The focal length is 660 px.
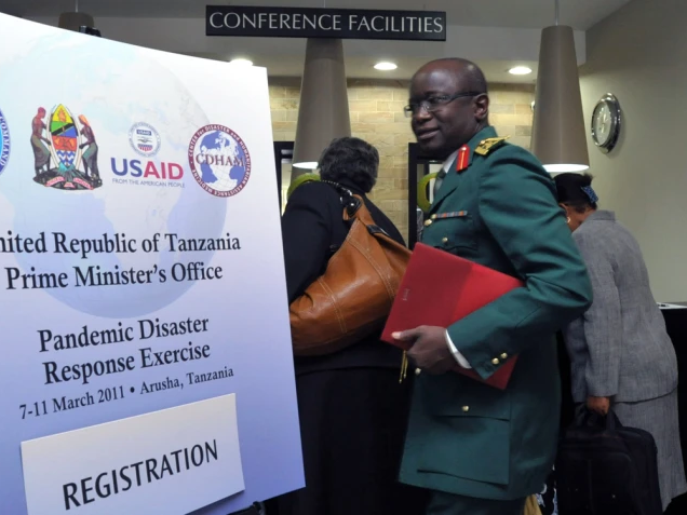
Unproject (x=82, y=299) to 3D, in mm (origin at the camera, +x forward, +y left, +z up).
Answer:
(1015, 395, -64)

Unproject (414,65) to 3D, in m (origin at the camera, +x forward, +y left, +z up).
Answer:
(4.95, -0.53, 1.44)

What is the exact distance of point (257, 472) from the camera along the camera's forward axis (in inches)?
48.7

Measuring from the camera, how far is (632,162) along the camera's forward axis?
4230mm

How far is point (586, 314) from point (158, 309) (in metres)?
1.52

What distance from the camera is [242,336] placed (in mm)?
1233

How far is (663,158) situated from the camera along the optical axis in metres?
3.86

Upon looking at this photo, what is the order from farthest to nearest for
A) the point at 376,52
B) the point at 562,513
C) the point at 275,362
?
the point at 376,52
the point at 562,513
the point at 275,362

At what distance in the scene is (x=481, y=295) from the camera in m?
1.18

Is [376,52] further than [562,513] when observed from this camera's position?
Yes

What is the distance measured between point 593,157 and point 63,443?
4.63 m

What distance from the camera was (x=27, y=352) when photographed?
3.08 ft

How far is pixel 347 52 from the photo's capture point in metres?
4.73

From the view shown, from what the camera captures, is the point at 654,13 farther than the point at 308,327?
Yes

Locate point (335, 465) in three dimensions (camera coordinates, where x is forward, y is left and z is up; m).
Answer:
(1.69, 0.02, -0.53)

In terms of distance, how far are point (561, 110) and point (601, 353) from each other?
6.63ft

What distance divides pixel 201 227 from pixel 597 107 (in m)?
4.23

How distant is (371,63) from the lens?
4923mm

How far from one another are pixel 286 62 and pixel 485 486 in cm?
422

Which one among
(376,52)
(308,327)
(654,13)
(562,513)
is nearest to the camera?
(308,327)

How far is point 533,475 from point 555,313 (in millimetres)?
334

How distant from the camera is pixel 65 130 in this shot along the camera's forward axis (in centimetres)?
101

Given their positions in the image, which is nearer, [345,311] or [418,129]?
[418,129]
